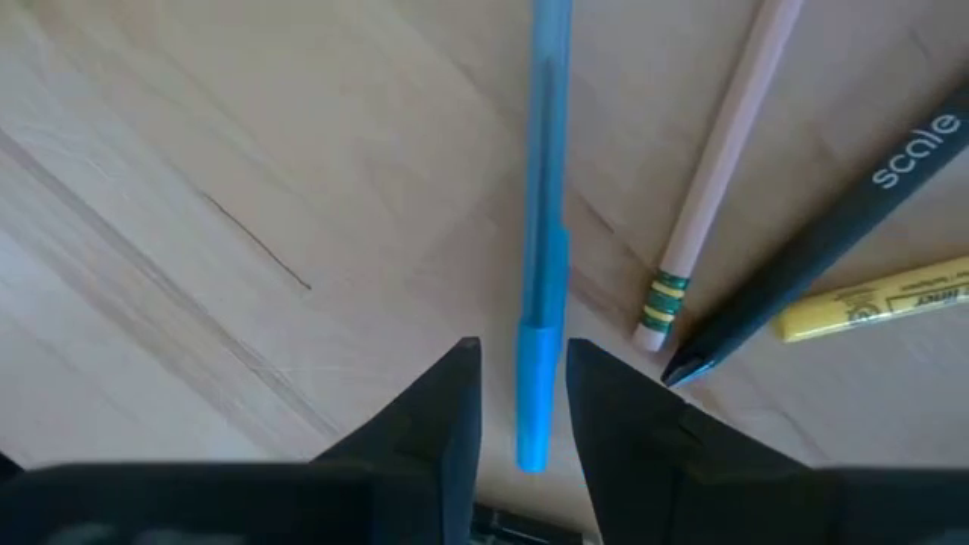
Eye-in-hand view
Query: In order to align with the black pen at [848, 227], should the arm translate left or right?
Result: Right
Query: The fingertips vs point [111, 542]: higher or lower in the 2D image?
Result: Higher
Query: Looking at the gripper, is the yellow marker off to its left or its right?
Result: Right
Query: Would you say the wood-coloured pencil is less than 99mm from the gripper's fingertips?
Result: Yes
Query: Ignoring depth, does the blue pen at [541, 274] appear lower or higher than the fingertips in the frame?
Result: Higher
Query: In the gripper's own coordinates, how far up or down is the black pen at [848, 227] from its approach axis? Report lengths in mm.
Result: 28mm up
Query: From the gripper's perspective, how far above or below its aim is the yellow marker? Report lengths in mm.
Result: 11mm up
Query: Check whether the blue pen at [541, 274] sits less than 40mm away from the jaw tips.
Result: Yes
